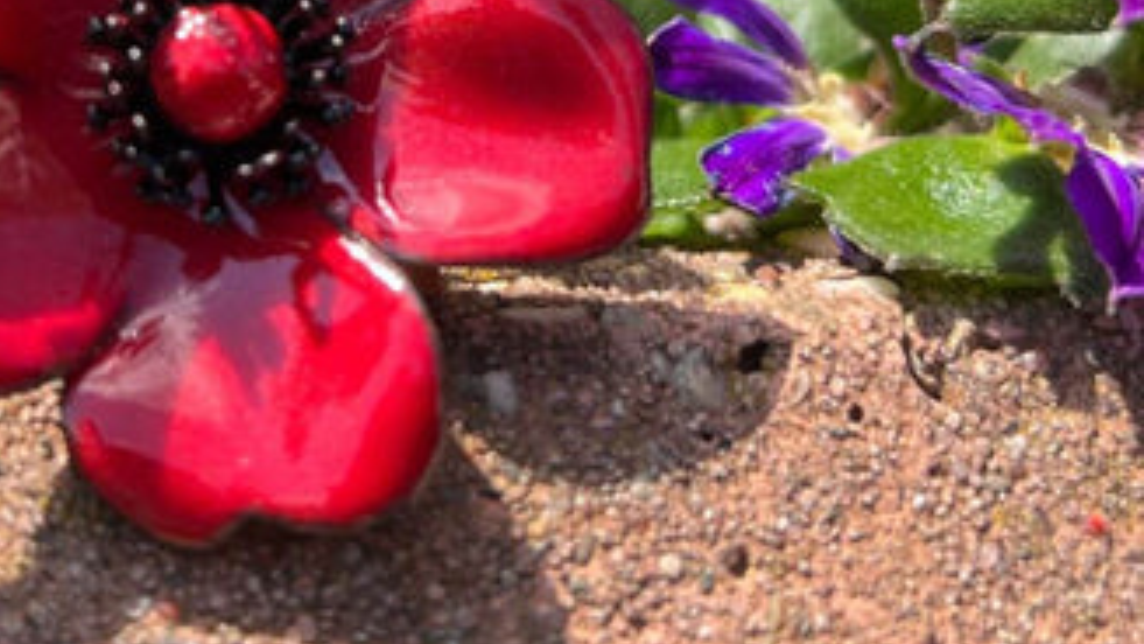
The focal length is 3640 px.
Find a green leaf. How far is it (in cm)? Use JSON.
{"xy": [960, 211], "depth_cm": 22.2}
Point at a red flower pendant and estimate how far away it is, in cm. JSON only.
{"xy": [208, 99], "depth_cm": 20.8}
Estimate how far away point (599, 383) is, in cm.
21.7
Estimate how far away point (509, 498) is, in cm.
21.1
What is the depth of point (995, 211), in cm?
22.3
